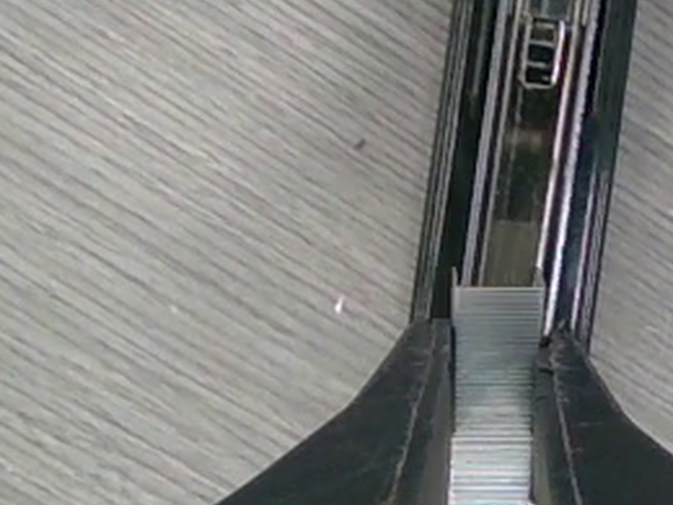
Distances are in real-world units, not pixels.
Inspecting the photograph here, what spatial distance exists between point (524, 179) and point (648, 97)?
40 mm

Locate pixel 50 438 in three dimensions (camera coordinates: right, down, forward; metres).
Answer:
(-0.057, 0.038, 0.218)

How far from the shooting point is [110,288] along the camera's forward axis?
209 mm

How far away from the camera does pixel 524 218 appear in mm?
159

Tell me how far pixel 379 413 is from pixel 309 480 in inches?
0.77

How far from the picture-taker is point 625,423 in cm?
10.3

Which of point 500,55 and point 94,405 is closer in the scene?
point 500,55

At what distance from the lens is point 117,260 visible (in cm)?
20.7

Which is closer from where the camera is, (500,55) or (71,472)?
(500,55)

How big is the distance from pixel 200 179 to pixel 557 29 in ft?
0.256

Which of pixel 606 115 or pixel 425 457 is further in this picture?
pixel 606 115

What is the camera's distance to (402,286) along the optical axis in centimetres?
19.8

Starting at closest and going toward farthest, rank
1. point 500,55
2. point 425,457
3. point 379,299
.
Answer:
point 425,457 < point 500,55 < point 379,299

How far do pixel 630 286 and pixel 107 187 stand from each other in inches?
4.03

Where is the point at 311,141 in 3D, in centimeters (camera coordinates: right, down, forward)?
(-0.4, -2.1, 19.5)

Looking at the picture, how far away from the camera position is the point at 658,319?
0.624 ft

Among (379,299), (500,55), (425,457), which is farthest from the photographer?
(379,299)

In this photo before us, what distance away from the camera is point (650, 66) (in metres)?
0.180

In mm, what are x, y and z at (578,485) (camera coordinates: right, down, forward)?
(21, 20, 87)

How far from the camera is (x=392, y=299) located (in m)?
0.199

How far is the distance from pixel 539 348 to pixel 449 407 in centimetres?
1.5

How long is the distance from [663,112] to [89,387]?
0.125 metres

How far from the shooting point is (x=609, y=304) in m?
0.191
